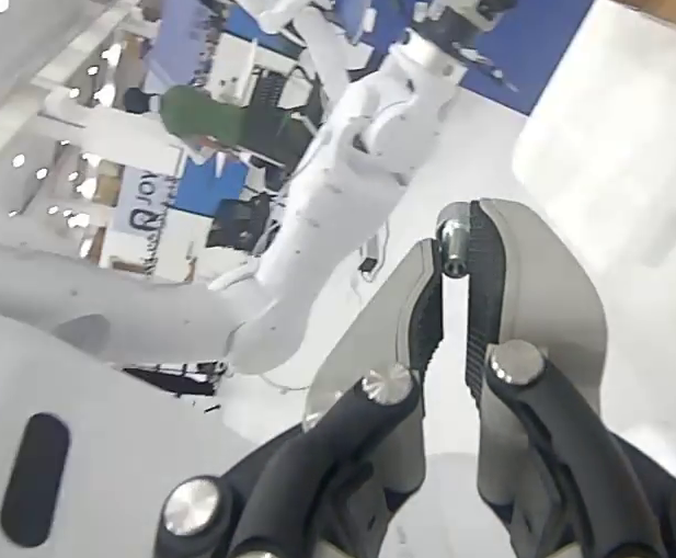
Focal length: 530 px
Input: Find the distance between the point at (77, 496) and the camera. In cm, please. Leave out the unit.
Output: 27.9
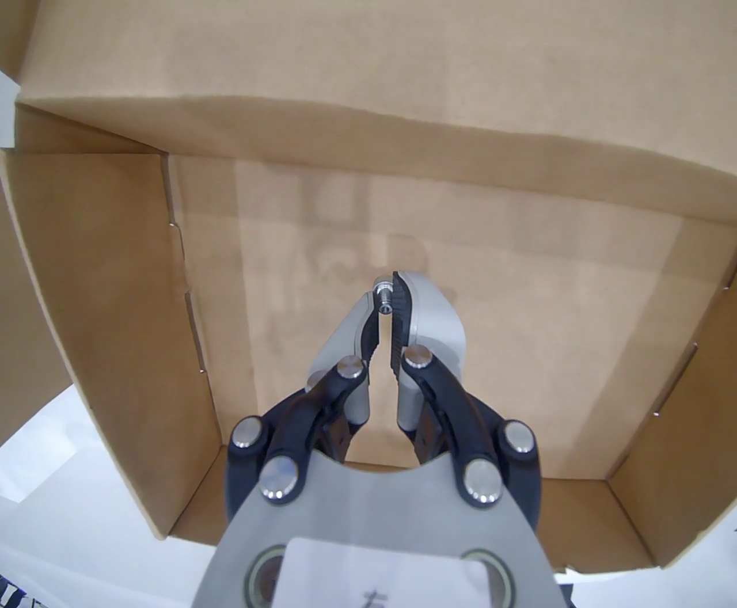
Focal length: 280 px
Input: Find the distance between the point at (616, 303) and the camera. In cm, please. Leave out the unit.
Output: 14.9
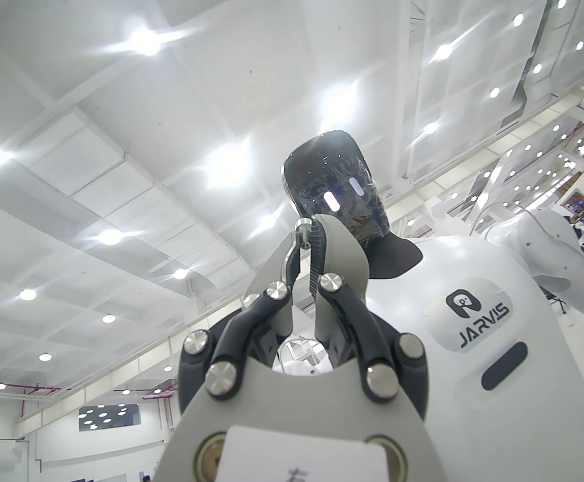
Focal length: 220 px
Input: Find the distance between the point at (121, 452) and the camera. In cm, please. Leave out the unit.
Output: 473.2
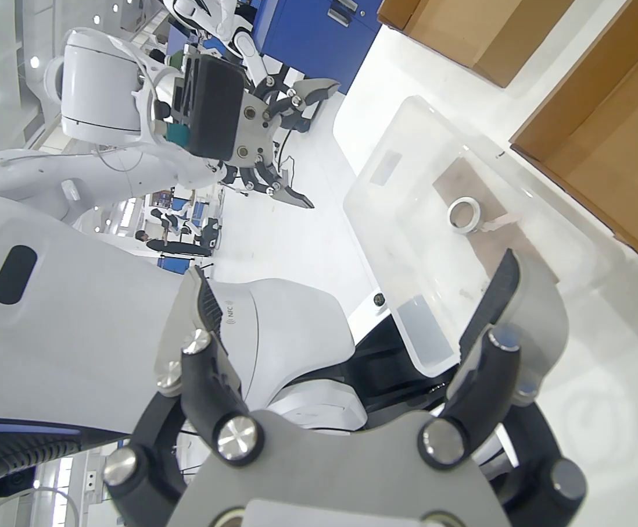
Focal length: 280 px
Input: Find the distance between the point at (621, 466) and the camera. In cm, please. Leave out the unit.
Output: 20.7
